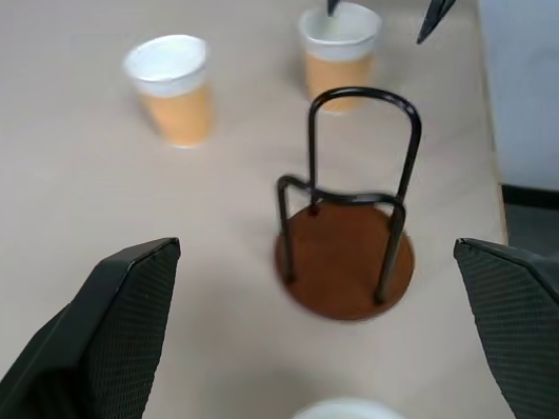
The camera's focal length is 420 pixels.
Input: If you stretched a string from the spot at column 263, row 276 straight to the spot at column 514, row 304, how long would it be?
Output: 24.7 cm
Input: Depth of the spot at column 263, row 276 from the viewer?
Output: Close to 31.8 cm.
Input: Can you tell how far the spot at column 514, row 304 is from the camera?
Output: Roughly 7.9 cm.
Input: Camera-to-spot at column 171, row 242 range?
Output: Depth: 10.0 cm.
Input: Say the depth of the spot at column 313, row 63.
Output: The camera is 39.6 cm from the spot at column 313, row 63.
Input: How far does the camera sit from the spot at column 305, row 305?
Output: Approximately 29.7 cm.
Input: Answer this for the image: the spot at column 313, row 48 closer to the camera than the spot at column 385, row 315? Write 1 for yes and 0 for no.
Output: 0
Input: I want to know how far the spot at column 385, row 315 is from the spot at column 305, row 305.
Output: Best guess: 5.7 cm.
